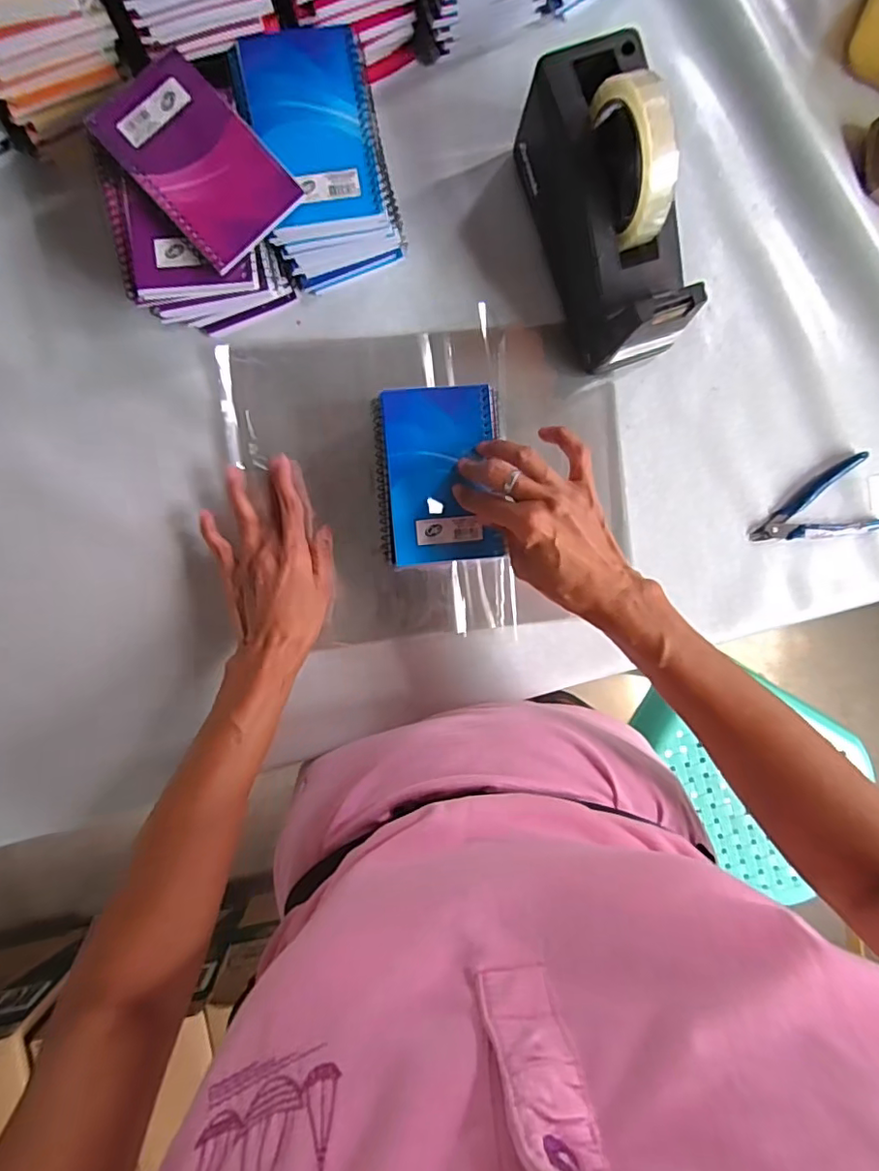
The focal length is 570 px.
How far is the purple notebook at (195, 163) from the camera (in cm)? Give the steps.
Endpoints: (127, 83), (268, 234)
Actual size ≈ 14.2 cm
Apparent size = √((268 − 127)² + (234 − 83)²) = 207 px
Distance from the camera = focal length × actual size / apparent size = 570 × 14.2 / 207 = 39.1 cm
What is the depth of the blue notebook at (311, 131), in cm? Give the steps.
Endpoints: (296, 28), (338, 228)
Actual size ≈ 14.5 cm
Apparent size = √((338 − 296)² + (228 − 28)²) = 204 px
Distance from the camera = focal length × actual size / apparent size = 570 × 14.5 / 204 = 40.5 cm
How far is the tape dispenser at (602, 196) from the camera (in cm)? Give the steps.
Endpoints: (564, 47), (660, 353)
Actual size ≈ 24.2 cm
Apparent size = √((660 − 564)² + (353 − 47)²) = 321 px
Distance from the camera = focal length × actual size / apparent size = 570 × 24.2 / 321 = 43.0 cm
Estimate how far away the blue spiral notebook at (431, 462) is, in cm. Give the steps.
Endpoints: (436, 387), (436, 565)
Actual size ≈ 13.6 cm
Apparent size = 565 − 387 = 178 px
Distance from the camera = focal length × actual size / apparent size = 570 × 13.6 / 178 = 43.6 cm
